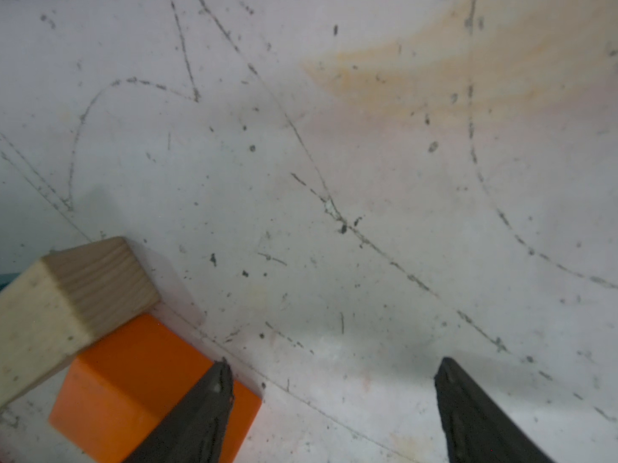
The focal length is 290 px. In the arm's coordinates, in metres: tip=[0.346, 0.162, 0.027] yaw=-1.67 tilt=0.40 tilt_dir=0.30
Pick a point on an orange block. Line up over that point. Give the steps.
Orange block: pixel (125, 383)
Going straight down, the gripper lands at: (337, 356)
Error right in the picture ≈ -0.064 m
Error up in the picture ≈ 0.001 m
Picture right, in the arm's axes = (cos(yaw), sin(yaw)) = (cos(-1.67), sin(-1.67)) = (-0.099, -0.995)
Picture up, in the arm's axes = (-sin(yaw), cos(yaw)) = (0.995, -0.099)
Move = error right * picture right + error up * picture up = -0.064 * (-0.099, -0.995) + 0.001 * (0.995, -0.099) = (0.007, 0.064) m
New position = tip + move = (0.346, 0.162) + (0.007, 0.064) = (0.353, 0.226) m
Length of the move = sqrt(0.007^2 + 0.064^2) = 0.064 m
Already lined up (within 0.02 m)? 0.064 >= 0.02, so no
